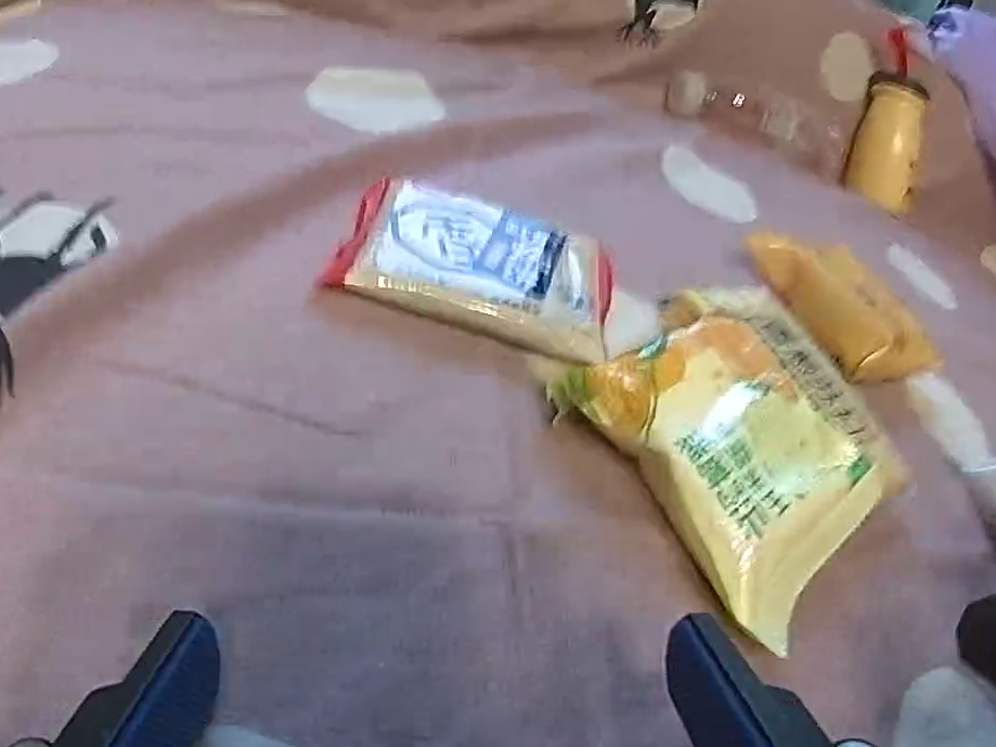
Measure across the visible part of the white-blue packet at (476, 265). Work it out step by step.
Physical size ≈ 9.1 cm
Endpoints: (353, 225), (610, 310)
Size in the image = √((610 - 353)² + (310 - 225)²) = 271 px
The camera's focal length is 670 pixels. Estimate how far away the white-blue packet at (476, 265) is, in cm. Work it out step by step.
Depth = focal length · physical size / size in the image = 670 · 9.1 / 271 = 22.5 cm
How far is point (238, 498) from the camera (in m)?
0.14
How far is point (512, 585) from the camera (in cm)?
14.8
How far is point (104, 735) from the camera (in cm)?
7.5
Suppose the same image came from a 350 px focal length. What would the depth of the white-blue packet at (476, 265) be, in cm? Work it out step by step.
Depth = focal length · physical size / size in the image = 350 · 9.1 / 271 = 11.8 cm
